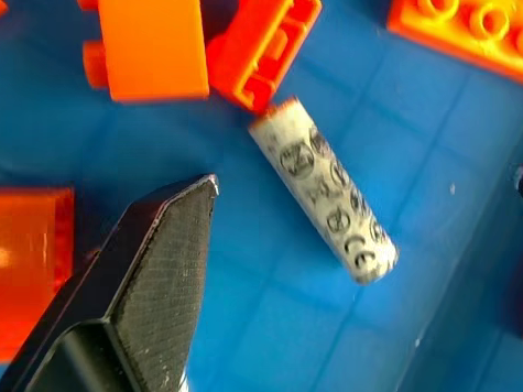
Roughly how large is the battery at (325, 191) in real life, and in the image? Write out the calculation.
Physical span ≈ 4.6 cm
Edge pixels: (269, 110), (383, 275)
Span in pixels = √((383 − 269)² + (275 − 110)²) = 201 px
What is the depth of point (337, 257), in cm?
10.1
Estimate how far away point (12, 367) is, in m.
0.050
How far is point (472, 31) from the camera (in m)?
0.105
